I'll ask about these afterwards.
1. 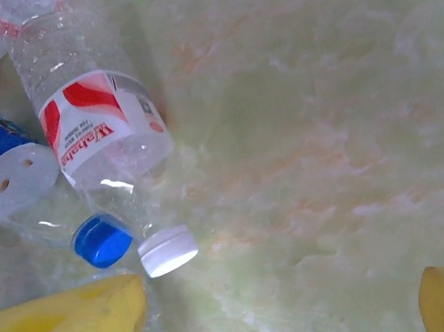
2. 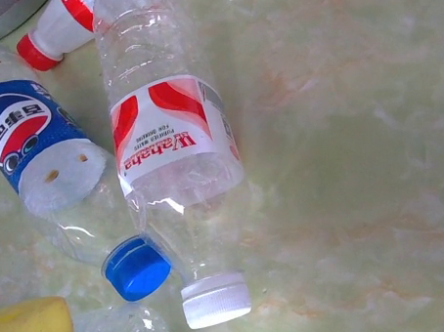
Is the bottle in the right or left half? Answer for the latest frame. Left
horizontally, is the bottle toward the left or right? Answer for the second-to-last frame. Left
